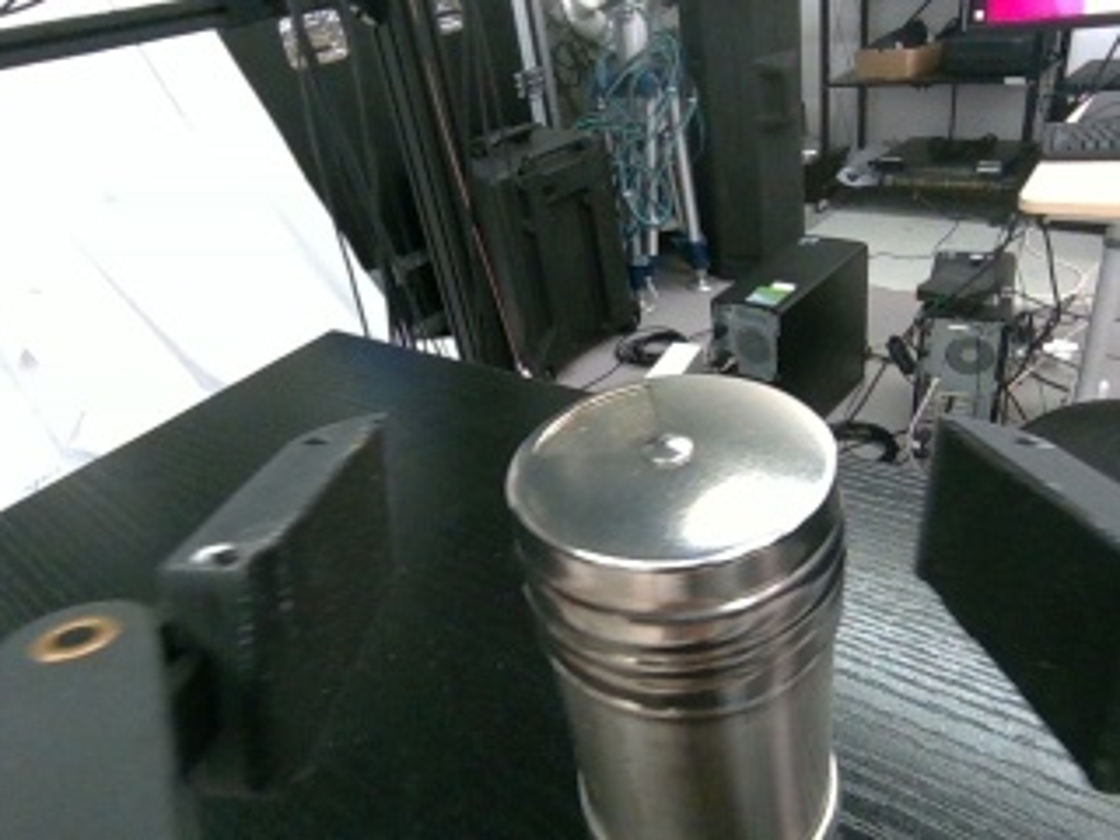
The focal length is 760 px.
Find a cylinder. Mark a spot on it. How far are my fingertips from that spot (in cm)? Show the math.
Where the fingertips would meet: pixel (647, 462), depth ~ 11.2 cm
Cylinder: pixel (673, 498), depth ~ 8.9 cm
Ahead = object depth - fingertip depth = 8.9 - 11.2 = -2.3 cm
Right of the fingertips ~ 0.1 cm
Down from the fingertips ~ 0.3 cm
Total distance = sqrt(ahead**2 + right**2 + down**2) = sqrt((-2.3)**2 + 0.1**2 + 0.3**2) = 2.3 cm
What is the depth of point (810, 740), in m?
0.102
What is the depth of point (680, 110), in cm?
221.7
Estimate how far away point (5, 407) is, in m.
1.504
